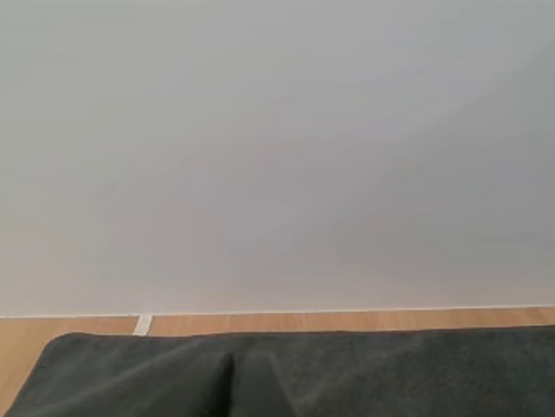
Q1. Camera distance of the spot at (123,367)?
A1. ~0.458 m.

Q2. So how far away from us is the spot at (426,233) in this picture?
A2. ~0.499 m.

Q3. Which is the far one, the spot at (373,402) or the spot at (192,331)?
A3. The spot at (192,331).

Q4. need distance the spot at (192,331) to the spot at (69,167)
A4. ~0.166 m.

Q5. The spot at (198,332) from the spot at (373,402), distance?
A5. ~0.166 m.

